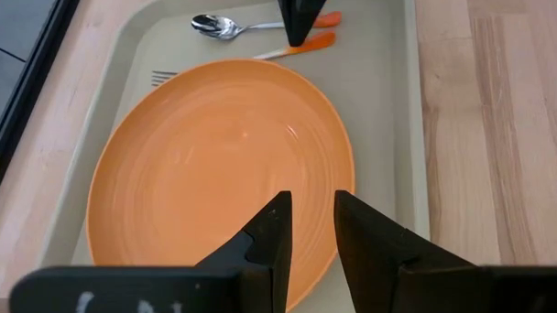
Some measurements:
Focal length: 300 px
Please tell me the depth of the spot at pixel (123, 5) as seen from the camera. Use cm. Approximately 45.1 cm
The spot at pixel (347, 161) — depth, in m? Approximately 0.234 m
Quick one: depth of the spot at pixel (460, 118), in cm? Approximately 25.5 cm
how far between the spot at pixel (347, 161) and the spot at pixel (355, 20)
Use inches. Approximately 7.0 in
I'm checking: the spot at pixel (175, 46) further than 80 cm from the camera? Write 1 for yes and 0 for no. 0
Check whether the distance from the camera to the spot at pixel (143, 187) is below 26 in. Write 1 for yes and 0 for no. 1
